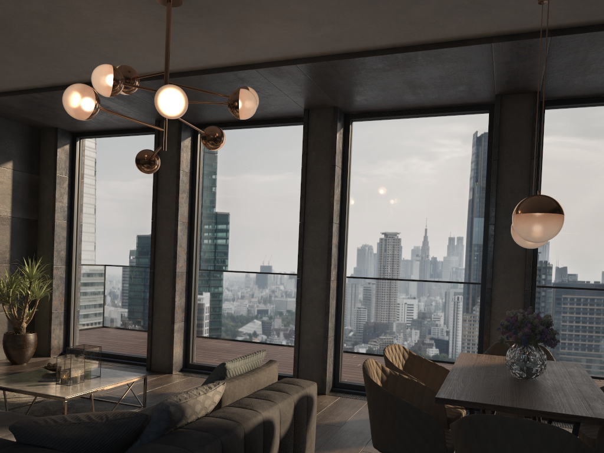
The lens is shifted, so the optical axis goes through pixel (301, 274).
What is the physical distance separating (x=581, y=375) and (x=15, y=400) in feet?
15.0

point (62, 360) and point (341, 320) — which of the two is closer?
point (62, 360)

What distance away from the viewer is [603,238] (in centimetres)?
478

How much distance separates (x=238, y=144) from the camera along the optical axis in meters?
6.16

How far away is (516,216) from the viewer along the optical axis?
2.58 meters

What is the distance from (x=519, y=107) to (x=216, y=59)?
2767mm

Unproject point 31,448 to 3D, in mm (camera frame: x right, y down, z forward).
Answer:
(-1048, 676, 2019)

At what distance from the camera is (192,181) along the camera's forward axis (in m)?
6.35

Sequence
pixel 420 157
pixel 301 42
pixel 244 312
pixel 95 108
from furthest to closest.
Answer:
pixel 244 312, pixel 420 157, pixel 301 42, pixel 95 108

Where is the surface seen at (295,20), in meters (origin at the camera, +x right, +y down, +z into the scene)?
(-0.04, -1.77, 3.63)

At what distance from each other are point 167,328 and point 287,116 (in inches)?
112

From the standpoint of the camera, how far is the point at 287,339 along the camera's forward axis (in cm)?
594

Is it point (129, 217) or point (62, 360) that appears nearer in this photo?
point (62, 360)

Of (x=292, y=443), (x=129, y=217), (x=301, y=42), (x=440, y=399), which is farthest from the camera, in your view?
(x=129, y=217)

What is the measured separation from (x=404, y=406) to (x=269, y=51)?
3015mm

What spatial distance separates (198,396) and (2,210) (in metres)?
5.30

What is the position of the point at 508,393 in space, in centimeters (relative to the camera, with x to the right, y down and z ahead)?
(100, 58, 253)

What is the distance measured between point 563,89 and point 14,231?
6407 millimetres

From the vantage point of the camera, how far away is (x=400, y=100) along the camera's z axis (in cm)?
512

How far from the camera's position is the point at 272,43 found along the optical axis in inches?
159

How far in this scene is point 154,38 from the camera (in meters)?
4.03

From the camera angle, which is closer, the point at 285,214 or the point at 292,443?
the point at 292,443

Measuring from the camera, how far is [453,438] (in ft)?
7.03
